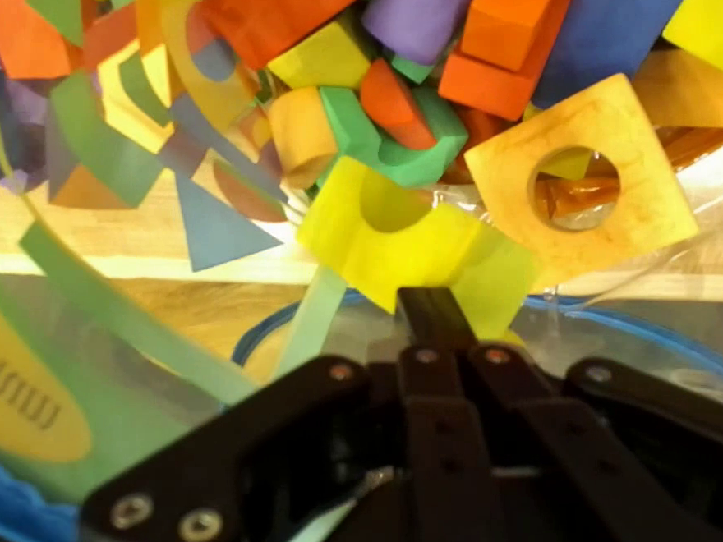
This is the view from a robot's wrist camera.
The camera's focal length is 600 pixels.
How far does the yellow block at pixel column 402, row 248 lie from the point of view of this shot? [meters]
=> 0.182 meters
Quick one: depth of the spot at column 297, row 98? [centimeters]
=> 28.3 centimeters
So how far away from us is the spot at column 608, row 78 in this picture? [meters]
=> 0.256 meters
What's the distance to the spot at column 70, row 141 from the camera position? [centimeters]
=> 18.6 centimeters
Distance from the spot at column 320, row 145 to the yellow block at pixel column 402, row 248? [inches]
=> 4.5 inches
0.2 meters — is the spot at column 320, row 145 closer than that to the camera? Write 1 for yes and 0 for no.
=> 0
